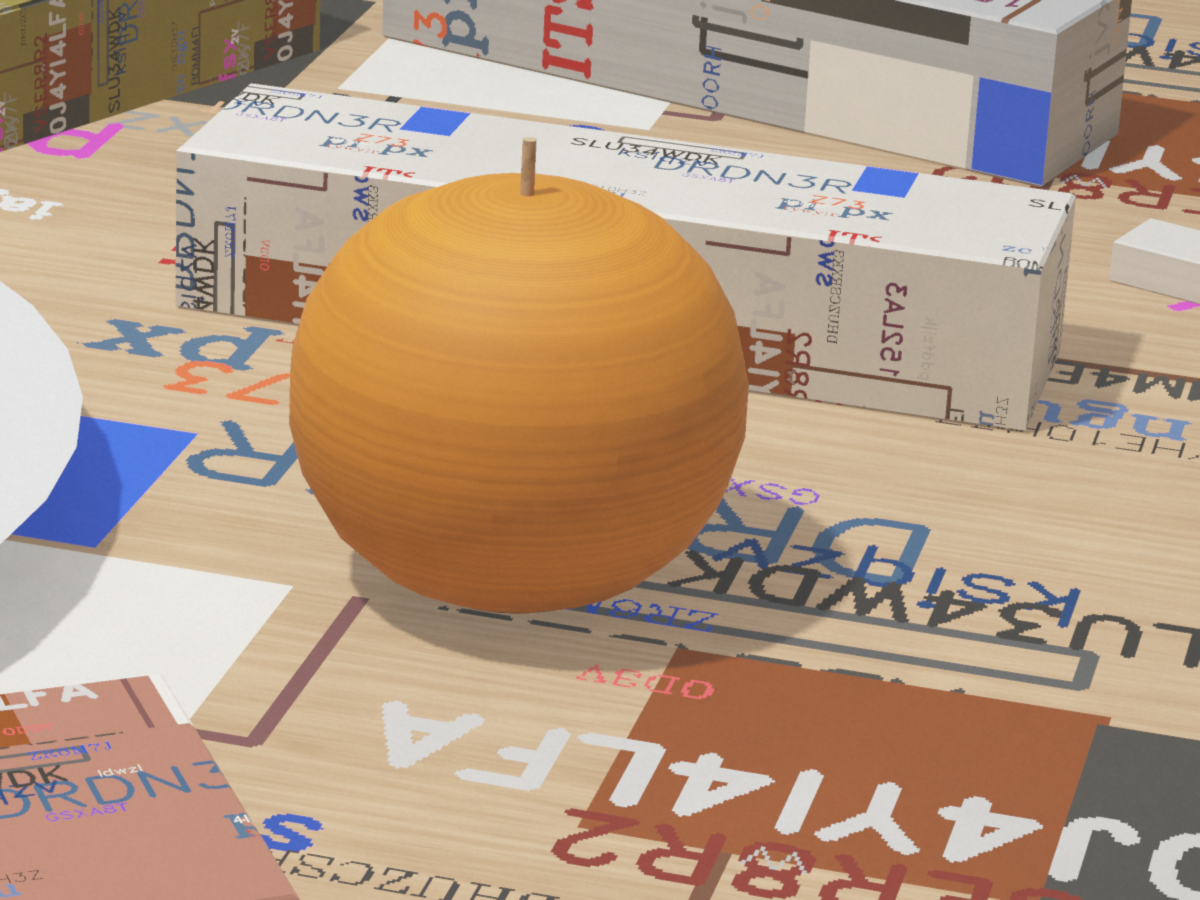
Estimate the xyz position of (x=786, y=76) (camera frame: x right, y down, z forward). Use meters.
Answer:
(0.045, -0.090, 0.979)

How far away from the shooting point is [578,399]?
2.271 feet

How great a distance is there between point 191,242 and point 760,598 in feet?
0.57

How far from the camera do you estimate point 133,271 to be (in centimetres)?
88.0

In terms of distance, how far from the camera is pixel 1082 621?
0.74 meters

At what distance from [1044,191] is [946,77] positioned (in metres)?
0.12

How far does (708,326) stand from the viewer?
0.71 meters

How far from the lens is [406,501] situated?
70.1cm

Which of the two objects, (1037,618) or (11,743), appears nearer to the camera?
(11,743)

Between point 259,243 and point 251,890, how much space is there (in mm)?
288

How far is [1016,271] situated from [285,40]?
0.27m

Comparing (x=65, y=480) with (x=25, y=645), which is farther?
(x=65, y=480)

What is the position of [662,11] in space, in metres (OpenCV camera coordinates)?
(0.015, -0.107, 0.991)

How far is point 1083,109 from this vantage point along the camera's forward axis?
0.97m

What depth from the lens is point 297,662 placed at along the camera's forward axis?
0.71 meters

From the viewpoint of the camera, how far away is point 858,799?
678 mm

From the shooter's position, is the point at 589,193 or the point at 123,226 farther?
the point at 123,226
